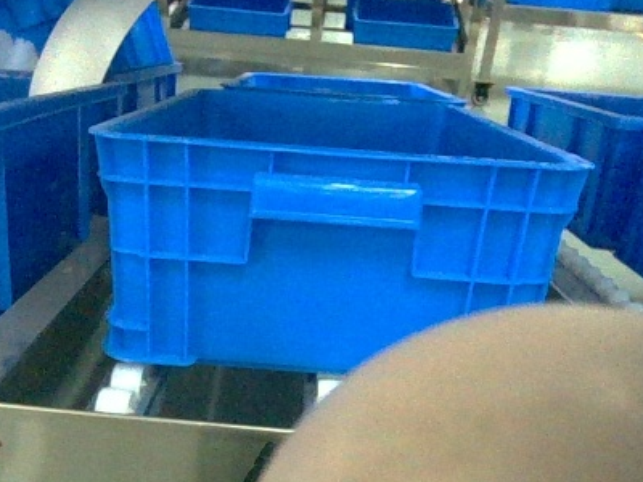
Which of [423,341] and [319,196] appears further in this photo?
[319,196]

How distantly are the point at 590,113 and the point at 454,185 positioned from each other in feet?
1.867

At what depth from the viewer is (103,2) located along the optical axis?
0.758 meters

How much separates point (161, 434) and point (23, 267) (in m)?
0.237

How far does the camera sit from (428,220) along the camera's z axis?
16.74 inches

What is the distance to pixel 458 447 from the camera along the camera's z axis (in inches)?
2.99

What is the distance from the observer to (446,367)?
87mm

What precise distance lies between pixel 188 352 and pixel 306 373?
3.56 inches

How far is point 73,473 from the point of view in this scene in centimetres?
37.8

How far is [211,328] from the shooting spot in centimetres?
45.1

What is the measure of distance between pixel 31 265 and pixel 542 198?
0.406 meters

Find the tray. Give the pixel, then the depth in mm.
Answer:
(370, 261), 438 mm

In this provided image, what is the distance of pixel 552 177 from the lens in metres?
0.417

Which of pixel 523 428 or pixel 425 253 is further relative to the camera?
pixel 425 253

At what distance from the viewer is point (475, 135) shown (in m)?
0.676

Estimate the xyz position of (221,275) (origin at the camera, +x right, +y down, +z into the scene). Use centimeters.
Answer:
(-6.9, 2.4, 43.7)

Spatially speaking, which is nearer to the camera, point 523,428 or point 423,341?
point 523,428

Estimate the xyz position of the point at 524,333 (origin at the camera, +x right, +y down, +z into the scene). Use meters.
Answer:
(0.028, 0.013, 0.090)
